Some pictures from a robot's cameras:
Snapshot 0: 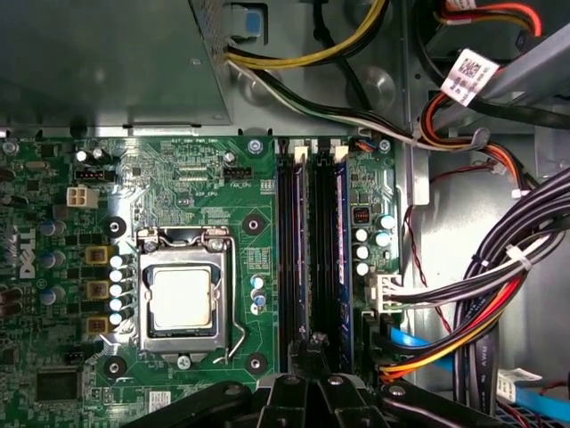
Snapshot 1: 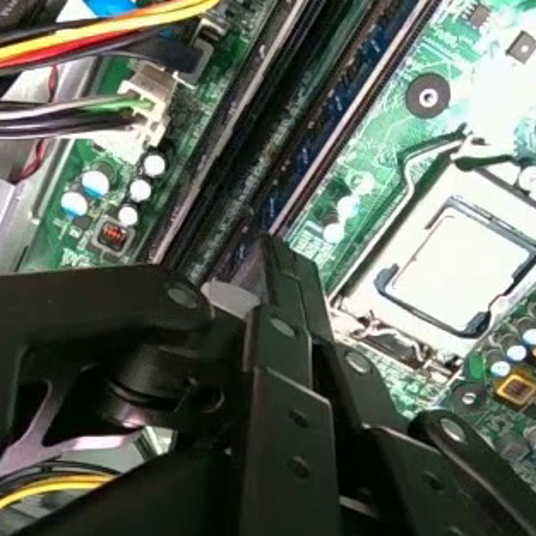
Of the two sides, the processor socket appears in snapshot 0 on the left.
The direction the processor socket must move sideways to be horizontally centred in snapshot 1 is left.
